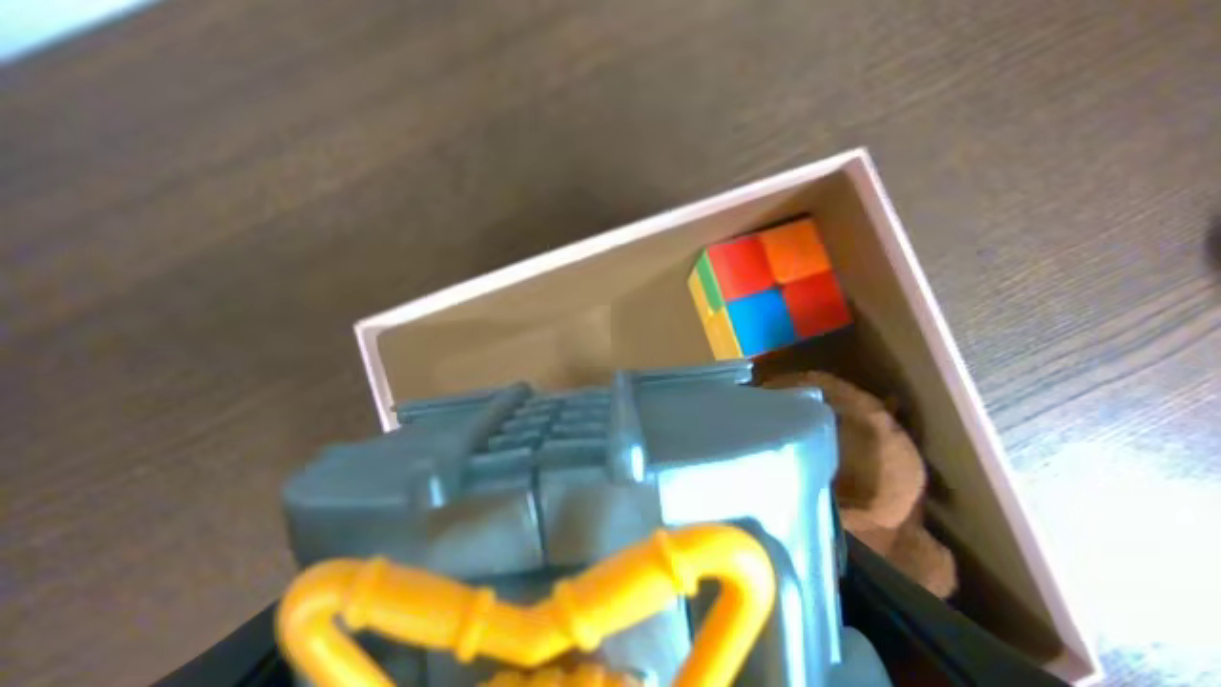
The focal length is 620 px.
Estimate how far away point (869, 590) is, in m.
0.075
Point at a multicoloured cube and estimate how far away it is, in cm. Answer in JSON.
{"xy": [765, 289], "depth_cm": 25.7}
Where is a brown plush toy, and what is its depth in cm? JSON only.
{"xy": [880, 478], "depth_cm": 21.1}
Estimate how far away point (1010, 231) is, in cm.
32.1
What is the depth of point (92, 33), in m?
0.329
